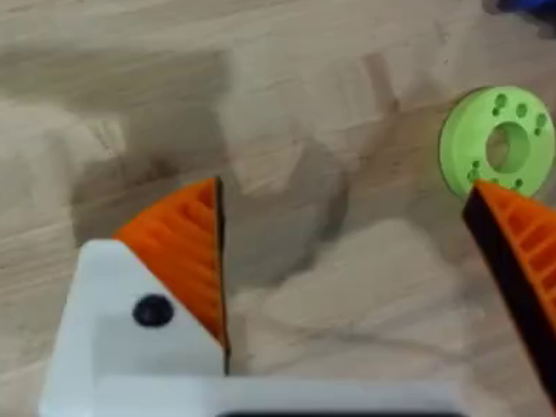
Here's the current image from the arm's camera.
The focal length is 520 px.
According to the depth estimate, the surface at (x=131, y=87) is 0.298m from the camera.
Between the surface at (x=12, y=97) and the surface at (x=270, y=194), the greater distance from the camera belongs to the surface at (x=270, y=194).
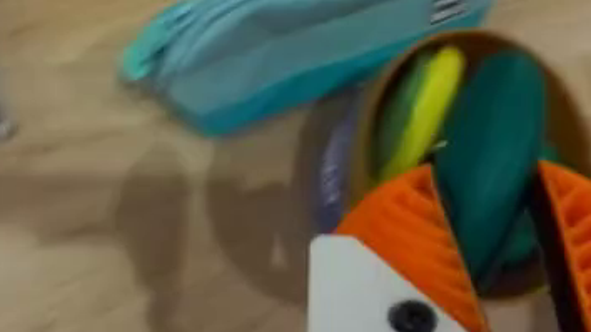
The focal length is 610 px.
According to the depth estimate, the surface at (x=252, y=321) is 0.336m from the camera.
